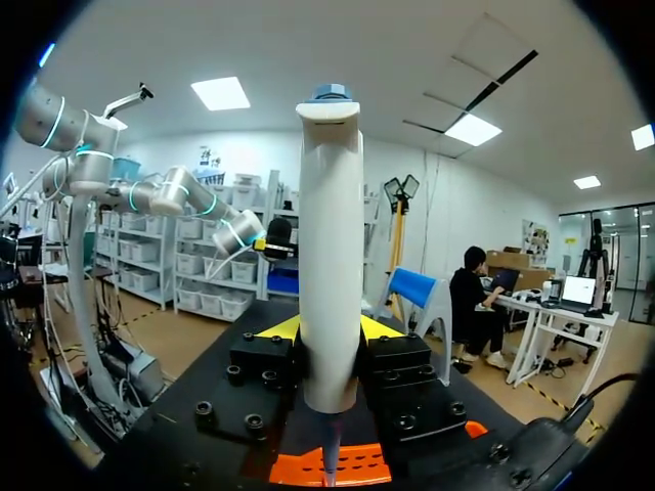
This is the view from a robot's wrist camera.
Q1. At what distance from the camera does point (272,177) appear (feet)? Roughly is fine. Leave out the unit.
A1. 7

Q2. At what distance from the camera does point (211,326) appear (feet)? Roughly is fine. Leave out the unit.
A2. 7

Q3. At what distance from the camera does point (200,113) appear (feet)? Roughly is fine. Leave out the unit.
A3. 7

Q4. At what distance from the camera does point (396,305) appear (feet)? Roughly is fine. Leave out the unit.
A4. 9

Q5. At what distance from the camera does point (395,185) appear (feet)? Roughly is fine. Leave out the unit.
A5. 8

